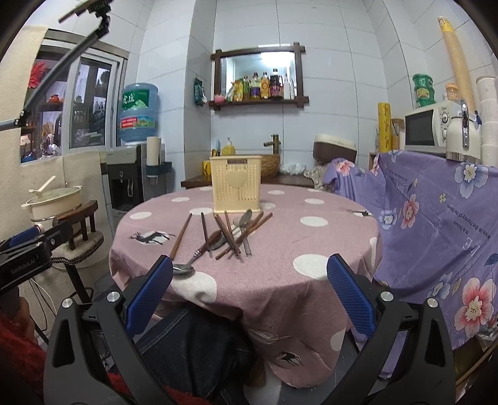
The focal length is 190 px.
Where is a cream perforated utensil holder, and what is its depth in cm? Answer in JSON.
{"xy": [236, 176], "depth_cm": 50.6}
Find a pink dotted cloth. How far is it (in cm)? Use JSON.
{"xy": [291, 312], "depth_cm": 24.7}
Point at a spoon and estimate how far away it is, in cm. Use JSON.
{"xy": [242, 221], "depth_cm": 43.1}
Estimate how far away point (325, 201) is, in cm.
63.3
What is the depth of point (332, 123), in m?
1.251
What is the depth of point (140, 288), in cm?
7.3
